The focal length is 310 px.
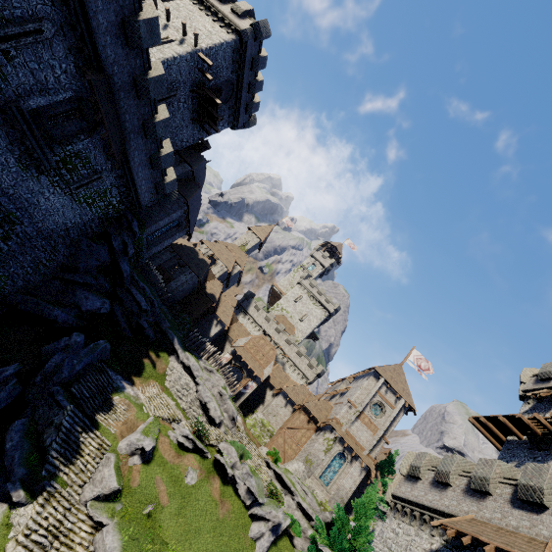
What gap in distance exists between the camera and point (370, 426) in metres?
37.3

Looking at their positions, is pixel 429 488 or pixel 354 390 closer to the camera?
pixel 429 488

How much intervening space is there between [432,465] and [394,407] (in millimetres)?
17400

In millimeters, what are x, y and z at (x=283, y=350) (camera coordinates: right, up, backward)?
(1514, -14176, -60240)

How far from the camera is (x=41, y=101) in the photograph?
1581 centimetres

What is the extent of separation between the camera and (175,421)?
89.1 ft

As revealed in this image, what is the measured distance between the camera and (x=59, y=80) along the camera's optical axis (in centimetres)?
1584

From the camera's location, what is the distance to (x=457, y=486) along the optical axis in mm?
18646

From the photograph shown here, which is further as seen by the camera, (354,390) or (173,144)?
(354,390)

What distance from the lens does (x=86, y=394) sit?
22389 millimetres

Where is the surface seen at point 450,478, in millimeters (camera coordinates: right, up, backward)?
(10462, -12146, -19049)

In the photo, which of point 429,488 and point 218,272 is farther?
point 218,272

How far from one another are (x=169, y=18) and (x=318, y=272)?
59.5 m

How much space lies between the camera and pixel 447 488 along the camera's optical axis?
1913 cm

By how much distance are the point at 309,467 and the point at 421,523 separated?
1668 centimetres

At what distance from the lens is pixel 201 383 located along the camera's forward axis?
33.3 m

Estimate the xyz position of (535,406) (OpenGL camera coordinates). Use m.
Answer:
(22.63, -11.34, -27.45)

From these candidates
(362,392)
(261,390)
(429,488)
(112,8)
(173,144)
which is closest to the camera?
(112,8)

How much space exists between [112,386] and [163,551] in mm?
11572

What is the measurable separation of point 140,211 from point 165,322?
1257 cm

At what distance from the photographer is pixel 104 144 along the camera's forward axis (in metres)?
20.4

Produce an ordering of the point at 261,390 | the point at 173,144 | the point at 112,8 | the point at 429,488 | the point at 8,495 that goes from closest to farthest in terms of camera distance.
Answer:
the point at 112,8, the point at 8,495, the point at 429,488, the point at 173,144, the point at 261,390

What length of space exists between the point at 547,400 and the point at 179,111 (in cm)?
4202
